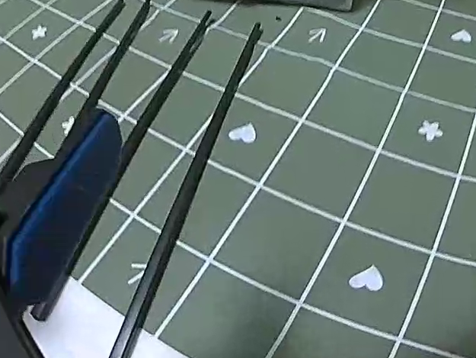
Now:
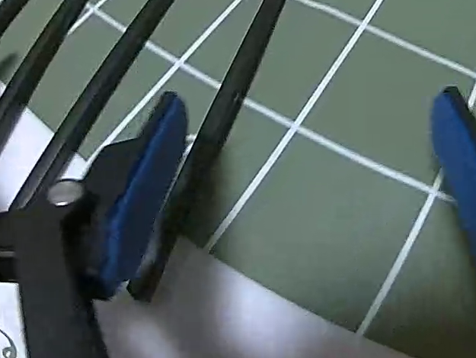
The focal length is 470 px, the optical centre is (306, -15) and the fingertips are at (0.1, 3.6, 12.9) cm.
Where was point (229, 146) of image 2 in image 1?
[168, 273]
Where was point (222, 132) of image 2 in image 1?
[163, 264]
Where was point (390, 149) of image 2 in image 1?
[273, 275]
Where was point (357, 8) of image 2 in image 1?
[256, 171]
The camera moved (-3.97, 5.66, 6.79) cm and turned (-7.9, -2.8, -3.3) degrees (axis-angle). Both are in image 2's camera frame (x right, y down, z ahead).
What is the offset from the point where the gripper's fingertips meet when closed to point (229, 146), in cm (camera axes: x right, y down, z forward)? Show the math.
In image 1: (168, 273)
Lens distortion: too large to triangulate
Estimated depth ≈ 14.0 cm
Right of the camera ≈ -2.4 cm
Down from the camera ≈ 5.0 cm
From the fingertips = (right, down, depth) − fingertips = (-2.4, 5.0, 14.0) − (0.1, 3.6, 12.9) = (-2.5, 1.4, 1.1) cm
Between the fingers? maybe
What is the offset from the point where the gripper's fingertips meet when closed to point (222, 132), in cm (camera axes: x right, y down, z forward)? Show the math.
In image 1: (163, 264)
Lens distortion: too large to triangulate
Estimated depth ≈ 14.3 cm
Right of the camera ≈ -2.7 cm
Down from the camera ≈ 4.7 cm
From the fingertips = (right, down, depth) − fingertips = (-2.7, 4.7, 14.3) − (0.1, 3.6, 12.9) = (-2.8, 1.1, 1.4) cm
Between the fingers? maybe
